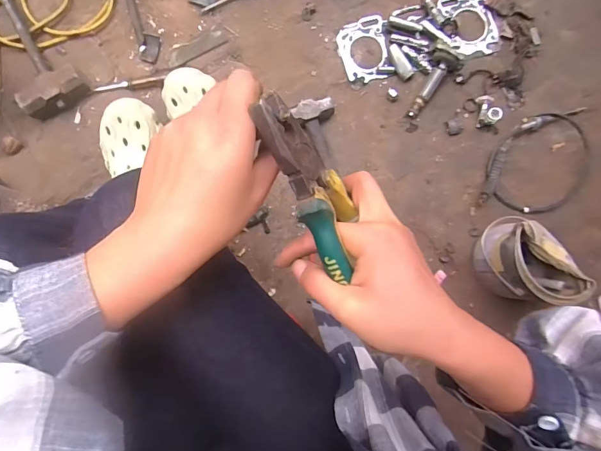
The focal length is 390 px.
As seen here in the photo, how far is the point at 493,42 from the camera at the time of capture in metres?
0.795

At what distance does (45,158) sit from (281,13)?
0.557 metres

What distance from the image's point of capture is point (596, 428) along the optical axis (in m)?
0.243

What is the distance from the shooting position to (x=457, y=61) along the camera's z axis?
29.80 inches

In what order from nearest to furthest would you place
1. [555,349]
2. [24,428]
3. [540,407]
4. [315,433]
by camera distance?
[24,428] < [540,407] < [555,349] < [315,433]

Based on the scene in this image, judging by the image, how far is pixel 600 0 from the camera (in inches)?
31.78

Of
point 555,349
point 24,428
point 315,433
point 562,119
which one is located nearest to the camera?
point 24,428

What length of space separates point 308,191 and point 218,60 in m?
0.651

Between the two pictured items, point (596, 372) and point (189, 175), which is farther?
point (596, 372)

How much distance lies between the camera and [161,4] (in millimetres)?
790

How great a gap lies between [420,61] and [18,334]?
80.6 cm

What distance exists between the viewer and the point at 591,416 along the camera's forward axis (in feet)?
0.830

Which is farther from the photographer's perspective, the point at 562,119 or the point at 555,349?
the point at 562,119

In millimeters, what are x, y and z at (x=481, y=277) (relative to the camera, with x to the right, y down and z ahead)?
(357, 104, 771)

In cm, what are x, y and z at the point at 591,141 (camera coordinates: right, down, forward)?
(57.4, -16.5, 78.3)

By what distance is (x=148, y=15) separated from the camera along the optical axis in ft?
2.574

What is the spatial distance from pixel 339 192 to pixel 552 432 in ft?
0.704

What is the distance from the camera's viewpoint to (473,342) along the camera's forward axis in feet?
0.836

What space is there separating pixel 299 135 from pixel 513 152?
69.9 cm

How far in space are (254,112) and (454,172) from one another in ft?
2.161

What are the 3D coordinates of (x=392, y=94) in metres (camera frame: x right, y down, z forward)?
(0.184, -0.261, 0.791)

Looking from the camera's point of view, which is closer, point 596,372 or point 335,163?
point 596,372

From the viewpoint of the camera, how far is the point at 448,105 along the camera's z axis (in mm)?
803
